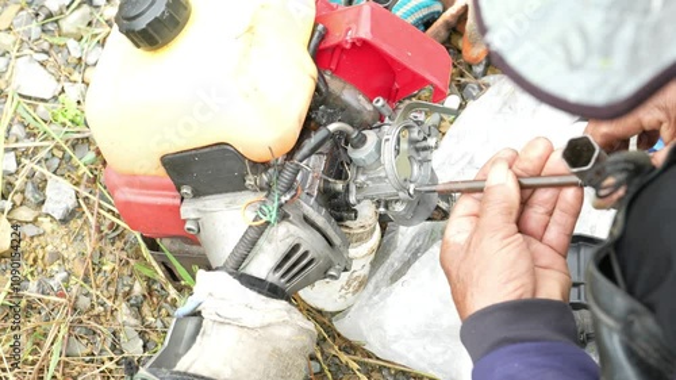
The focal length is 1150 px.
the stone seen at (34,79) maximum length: 57 millimeters
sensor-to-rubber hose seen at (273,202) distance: 940 millimeters
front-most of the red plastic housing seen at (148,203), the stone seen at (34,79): the red plastic housing
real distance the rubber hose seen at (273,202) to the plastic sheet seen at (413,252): 305 millimeters
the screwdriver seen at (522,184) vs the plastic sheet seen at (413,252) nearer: the screwdriver
